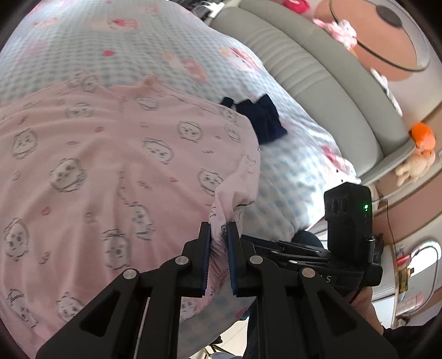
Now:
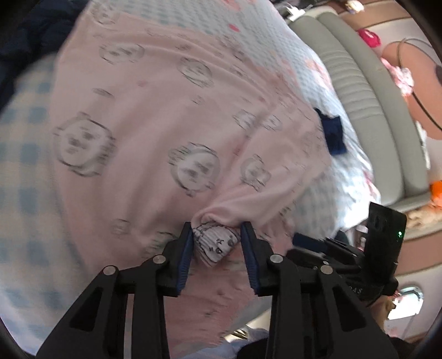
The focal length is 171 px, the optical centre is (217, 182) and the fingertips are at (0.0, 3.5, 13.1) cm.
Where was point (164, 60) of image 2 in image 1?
[4, 147]
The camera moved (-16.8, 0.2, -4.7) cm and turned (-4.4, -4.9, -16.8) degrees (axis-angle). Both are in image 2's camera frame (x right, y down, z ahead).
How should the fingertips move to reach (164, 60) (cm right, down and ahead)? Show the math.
Same point in image 1: (4, 147)
Lens distortion: too large to triangulate
Depth by eye ≈ 12.4 cm
Right of the camera ≈ -4.9 cm
Down from the camera ≈ -11.5 cm
From the fingertips = (right, down, depth) − fingertips = (-4.9, -11.5, 12.4) − (0.0, 3.5, 13.1) = (-4.9, -15.0, -0.7) cm
Between the fingers? no
